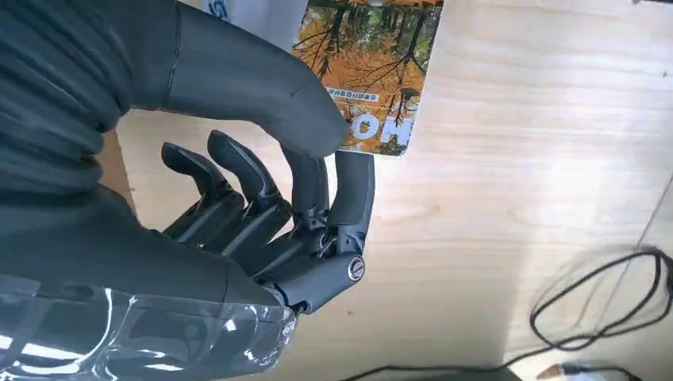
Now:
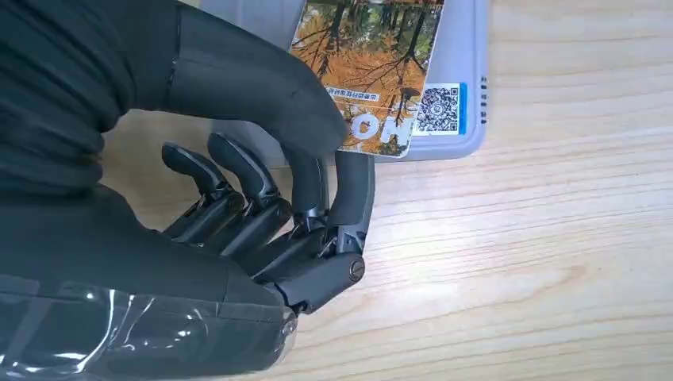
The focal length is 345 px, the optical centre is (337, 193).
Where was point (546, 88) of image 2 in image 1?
[442, 86]
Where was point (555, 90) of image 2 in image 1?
[447, 88]
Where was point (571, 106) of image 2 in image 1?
[454, 102]
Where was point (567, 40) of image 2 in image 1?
[462, 55]
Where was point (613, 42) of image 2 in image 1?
[490, 64]
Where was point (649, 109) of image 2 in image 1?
[500, 114]
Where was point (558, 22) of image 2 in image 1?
[460, 42]
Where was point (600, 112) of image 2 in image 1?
[471, 109]
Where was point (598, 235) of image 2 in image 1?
[451, 188]
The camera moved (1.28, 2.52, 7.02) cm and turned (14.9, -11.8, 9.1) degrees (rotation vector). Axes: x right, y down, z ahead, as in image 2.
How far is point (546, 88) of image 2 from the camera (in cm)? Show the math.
Same point in image 1: (442, 86)
Lens distortion: small
Without the rotation = (442, 86) rotated by (-14.9, 11.8, -9.1) degrees = (506, 153)
Shift in y = 153 − 88 = 65 px
Pixels from centre = 153 − 193 = -40 px
Depth = (focal length × move down − pixels from centre × move ahead) / shift = (345 × 2.52 − (-40) × 7.02) / 65 = (869.4 − (-280.8)) / 65 = 1150.2 / 65 = 17.7 cm
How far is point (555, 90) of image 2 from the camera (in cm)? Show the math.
Same point in image 1: (447, 88)
Lens distortion: small
Without the rotation = (447, 88) rotated by (-14.9, 11.8, -9.1) degrees = (512, 154)
Shift in y = 154 − 90 = 64 px
Pixels from centre = 154 − 193 = -39 px
Depth = (focal length × move down − pixels from centre × move ahead) / shift = (345 × 2.52 − (-39) × 7.02) / 64 = (869.4 − (-273.78)) / 64 = 1143.18 / 64 = 17.9 cm
